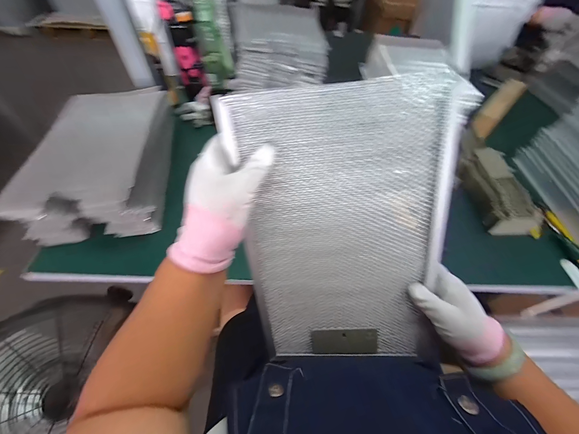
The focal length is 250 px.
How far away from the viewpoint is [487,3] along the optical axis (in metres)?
0.831

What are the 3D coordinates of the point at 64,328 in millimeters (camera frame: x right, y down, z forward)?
(-555, 276, 616)

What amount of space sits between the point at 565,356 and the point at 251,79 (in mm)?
936

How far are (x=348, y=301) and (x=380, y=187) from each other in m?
0.150

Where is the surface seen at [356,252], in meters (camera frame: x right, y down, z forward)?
(0.077, 0.041, 0.289)

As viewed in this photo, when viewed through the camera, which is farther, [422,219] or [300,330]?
[300,330]

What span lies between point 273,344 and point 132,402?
16.7cm

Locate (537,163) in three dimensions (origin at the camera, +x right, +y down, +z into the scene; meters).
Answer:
(0.594, -0.129, 0.598)

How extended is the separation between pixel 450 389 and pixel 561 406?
162 mm

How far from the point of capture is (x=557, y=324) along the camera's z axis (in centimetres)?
55.4

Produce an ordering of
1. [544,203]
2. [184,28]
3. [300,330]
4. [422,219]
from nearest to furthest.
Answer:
[422,219], [300,330], [544,203], [184,28]

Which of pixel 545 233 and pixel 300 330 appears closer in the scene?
pixel 300 330

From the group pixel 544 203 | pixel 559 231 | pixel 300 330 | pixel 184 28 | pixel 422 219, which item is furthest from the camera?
pixel 184 28

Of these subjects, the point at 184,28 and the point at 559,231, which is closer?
the point at 559,231

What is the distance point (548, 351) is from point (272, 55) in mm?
913

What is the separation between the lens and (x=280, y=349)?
1.134 ft

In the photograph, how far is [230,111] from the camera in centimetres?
22.9

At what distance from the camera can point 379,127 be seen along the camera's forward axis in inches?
9.32

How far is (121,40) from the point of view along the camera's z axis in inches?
21.08

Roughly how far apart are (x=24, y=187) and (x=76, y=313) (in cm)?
39.6

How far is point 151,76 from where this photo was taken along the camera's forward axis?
0.606 metres

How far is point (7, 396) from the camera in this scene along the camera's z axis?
52.7 centimetres

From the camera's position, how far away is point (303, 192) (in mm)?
267
